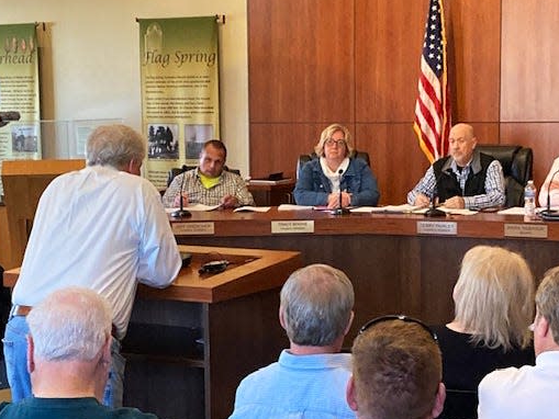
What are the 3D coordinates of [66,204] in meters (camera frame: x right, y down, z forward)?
(-0.72, -0.02, 3.10)

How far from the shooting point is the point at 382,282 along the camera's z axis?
5.13 m

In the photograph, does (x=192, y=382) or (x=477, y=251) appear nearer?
(x=477, y=251)

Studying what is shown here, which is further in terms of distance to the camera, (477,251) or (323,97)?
(323,97)

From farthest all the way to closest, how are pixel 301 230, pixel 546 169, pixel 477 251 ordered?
pixel 546 169 → pixel 301 230 → pixel 477 251

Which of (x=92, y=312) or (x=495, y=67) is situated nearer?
(x=92, y=312)

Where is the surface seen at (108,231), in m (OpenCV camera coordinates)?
(-0.58, 0.08, 3.08)

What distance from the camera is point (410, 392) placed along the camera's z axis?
155 centimetres

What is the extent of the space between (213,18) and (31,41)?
206 cm

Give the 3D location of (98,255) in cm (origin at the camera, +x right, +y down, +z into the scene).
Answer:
(-61, 15, 308)

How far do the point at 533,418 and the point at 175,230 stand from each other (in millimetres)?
3393

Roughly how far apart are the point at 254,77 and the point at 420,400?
22.2 feet

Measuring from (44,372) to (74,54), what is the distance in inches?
315

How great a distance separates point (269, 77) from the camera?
807cm

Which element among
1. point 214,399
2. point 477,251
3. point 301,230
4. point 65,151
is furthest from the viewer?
point 65,151

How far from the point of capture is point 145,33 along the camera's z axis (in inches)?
354

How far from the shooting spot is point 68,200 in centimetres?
311

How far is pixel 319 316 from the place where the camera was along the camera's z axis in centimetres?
230

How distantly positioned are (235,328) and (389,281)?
1.85 metres

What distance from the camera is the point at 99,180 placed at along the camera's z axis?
312cm

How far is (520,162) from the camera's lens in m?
5.99

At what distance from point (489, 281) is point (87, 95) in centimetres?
743

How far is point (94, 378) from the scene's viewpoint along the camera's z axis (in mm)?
1912
